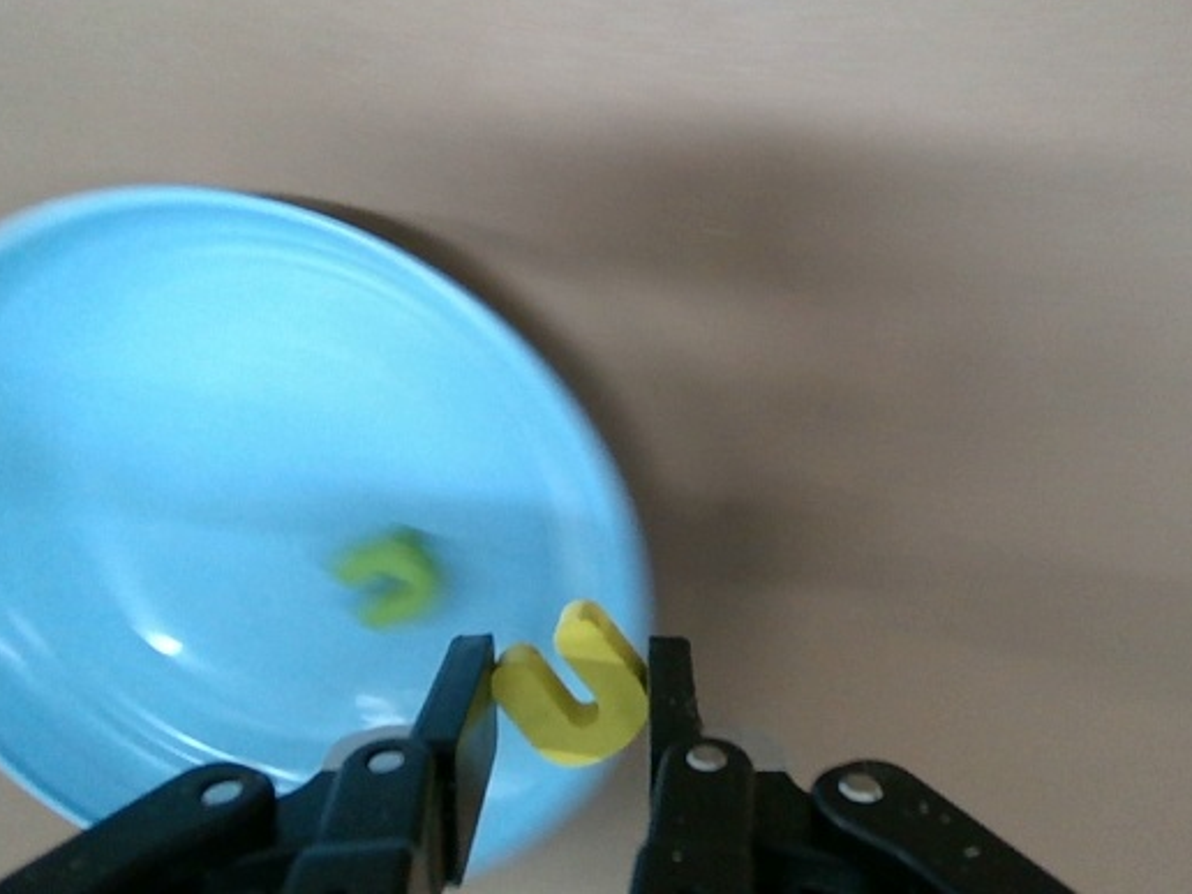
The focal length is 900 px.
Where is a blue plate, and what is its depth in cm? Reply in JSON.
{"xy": [84, 477], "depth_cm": 23.6}
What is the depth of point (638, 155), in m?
0.204
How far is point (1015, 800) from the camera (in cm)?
24.8
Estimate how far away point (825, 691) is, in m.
0.243
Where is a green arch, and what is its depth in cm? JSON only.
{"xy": [389, 571], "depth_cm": 23.3}
